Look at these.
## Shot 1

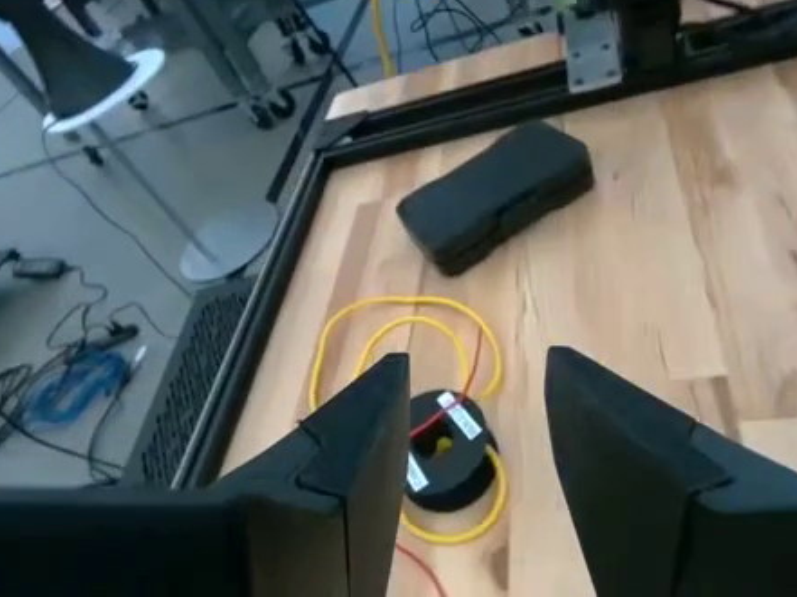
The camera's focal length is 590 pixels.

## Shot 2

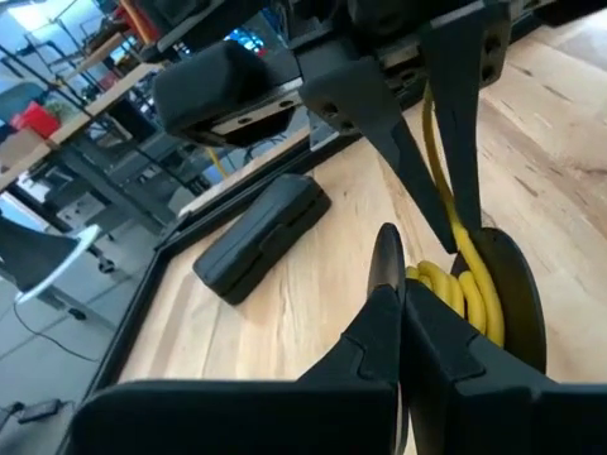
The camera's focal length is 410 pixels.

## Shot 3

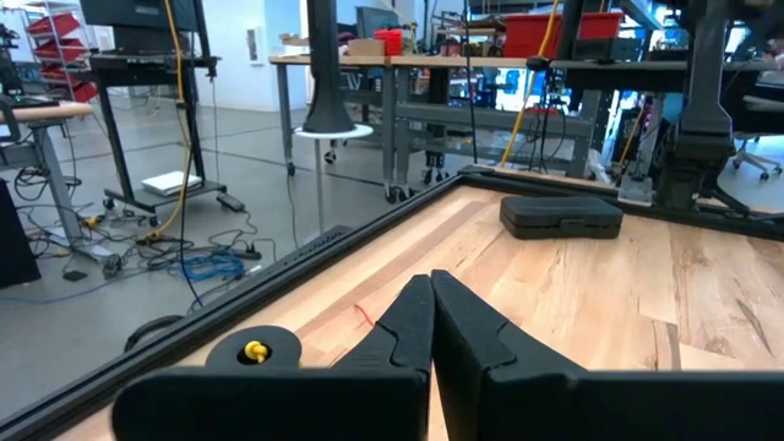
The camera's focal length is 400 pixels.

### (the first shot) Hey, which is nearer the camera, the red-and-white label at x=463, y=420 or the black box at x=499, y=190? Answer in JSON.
{"answer": "red-and-white label"}

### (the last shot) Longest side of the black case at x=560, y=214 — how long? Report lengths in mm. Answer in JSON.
{"answer_mm": 167}

